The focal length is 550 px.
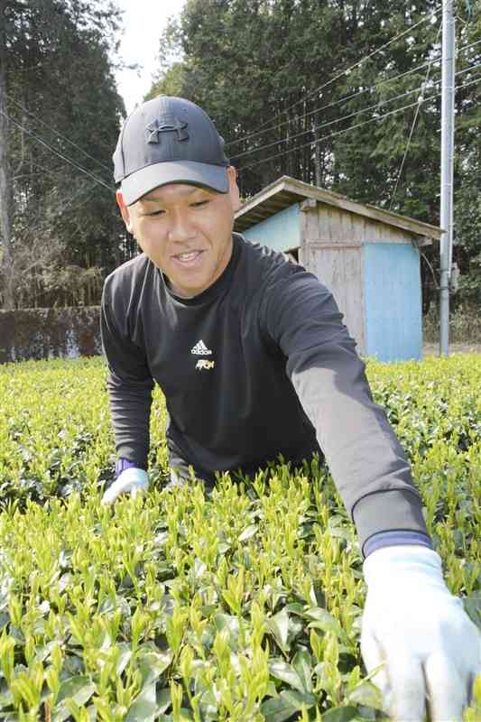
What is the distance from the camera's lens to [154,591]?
57.7 inches

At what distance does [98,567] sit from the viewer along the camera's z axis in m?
1.65

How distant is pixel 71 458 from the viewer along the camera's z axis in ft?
11.4

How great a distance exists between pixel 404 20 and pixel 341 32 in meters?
4.20

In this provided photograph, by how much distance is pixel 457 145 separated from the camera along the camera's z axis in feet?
82.8

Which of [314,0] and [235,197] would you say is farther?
[314,0]

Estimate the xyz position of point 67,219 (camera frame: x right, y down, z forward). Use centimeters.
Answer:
(-836, -681, 2658)

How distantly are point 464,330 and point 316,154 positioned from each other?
15689mm

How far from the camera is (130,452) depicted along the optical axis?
285 centimetres

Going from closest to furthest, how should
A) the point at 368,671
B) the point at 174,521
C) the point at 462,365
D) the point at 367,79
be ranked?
the point at 368,671 < the point at 174,521 < the point at 462,365 < the point at 367,79

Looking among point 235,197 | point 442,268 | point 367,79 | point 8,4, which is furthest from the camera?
point 367,79

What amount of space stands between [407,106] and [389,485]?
87.6 feet

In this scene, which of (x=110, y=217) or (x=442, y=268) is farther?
(x=110, y=217)

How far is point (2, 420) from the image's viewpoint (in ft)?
14.4

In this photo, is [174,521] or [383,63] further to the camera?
[383,63]

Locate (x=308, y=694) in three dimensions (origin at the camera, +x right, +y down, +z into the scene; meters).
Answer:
(0.14, 0.68, 1.13)

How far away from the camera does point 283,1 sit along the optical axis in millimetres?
31094

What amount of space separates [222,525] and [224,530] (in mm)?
19

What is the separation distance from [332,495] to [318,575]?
2.04ft

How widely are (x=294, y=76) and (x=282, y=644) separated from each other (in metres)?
35.7

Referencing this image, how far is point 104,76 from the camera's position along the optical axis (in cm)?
2525

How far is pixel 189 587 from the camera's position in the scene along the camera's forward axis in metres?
1.56

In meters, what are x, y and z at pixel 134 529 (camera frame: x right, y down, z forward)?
(-0.36, 0.57, 1.87)
